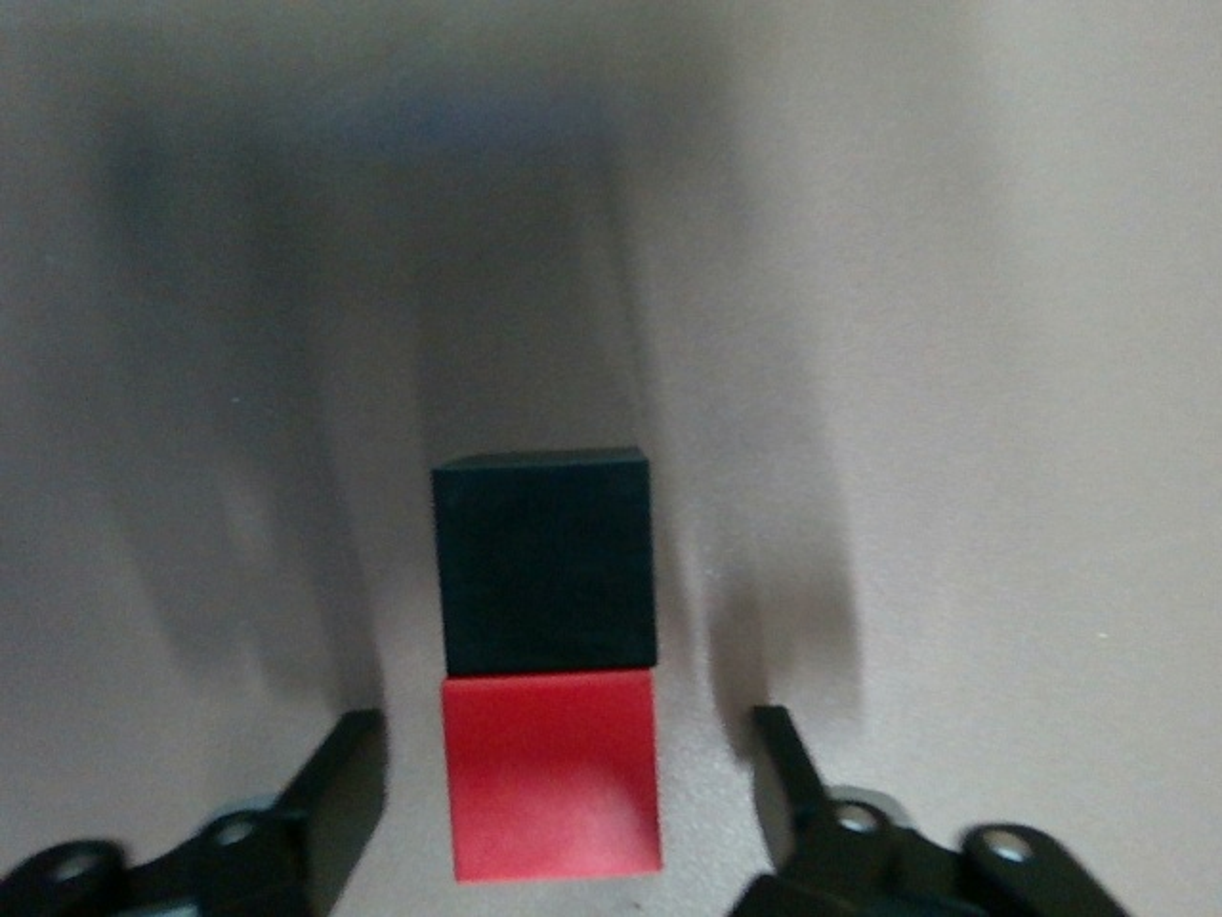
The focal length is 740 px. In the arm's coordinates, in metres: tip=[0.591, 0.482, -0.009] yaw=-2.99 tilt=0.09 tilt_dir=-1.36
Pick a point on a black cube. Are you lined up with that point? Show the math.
Black cube: pixel (545, 545)
Going straight down, the gripper lands at: (566, 730)
Offset right in the image ≈ 0.000 m
Offset up in the image ≈ 0.049 m
Image right, in the arm's axes = (cos(yaw), sin(yaw)) = (cos(-2.99), sin(-2.99)) = (-0.989, -0.151)
Image up, in the arm's axes = (-sin(yaw), cos(yaw)) = (0.151, -0.989)
Move = offset right × image right + offset up × image up = 0.000 × (-0.989, -0.151) + 0.049 × (0.151, -0.989) = (0.007, -0.048) m
Goal = tip + move = (0.591, 0.482) + (0.007, -0.048) = (0.598, 0.434) m
Length of the move = √(0.007² + (-0.048)²) = 0.049 m
Lined up (within 0.02 m)? 0.049 ≥ 0.02, so no
